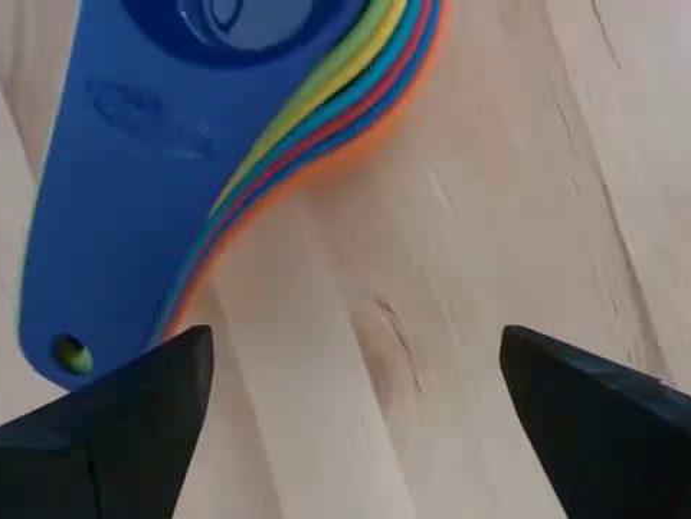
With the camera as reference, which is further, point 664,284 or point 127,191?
point 664,284

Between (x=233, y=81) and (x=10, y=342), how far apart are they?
0.469ft

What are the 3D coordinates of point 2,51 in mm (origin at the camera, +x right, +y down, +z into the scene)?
(-126, -76, 163)

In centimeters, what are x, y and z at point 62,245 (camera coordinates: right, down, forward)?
(-6.6, -0.3, 10.5)

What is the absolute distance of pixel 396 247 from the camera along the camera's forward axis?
0.160 m

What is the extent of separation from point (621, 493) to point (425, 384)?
0.293ft

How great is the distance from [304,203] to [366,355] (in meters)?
0.056

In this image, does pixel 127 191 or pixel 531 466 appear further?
pixel 531 466

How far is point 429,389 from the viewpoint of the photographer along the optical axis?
161mm

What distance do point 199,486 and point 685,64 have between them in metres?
0.218

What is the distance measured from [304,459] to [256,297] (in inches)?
2.34

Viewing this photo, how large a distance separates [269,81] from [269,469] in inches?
5.20

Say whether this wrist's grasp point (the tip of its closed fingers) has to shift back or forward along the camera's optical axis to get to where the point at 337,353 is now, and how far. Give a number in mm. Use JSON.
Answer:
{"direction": "forward", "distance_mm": 52}

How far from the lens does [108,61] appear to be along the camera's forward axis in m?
0.091

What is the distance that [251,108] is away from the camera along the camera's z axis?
92 millimetres

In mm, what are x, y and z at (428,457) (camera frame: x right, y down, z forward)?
(28, 68, 162)

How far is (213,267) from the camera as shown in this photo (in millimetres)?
162

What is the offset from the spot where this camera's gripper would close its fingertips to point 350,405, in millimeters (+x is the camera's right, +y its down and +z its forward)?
(-3, 32, 53)

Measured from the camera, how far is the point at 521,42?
0.514 feet

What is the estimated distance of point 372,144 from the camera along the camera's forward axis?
0.159m

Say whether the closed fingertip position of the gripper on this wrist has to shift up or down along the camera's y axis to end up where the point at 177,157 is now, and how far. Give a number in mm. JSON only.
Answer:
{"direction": "up", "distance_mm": 40}

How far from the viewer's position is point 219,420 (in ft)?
0.537

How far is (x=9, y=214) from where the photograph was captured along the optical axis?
164 millimetres

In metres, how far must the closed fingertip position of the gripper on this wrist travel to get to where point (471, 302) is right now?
0.063

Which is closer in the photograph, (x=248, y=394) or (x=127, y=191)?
(x=127, y=191)
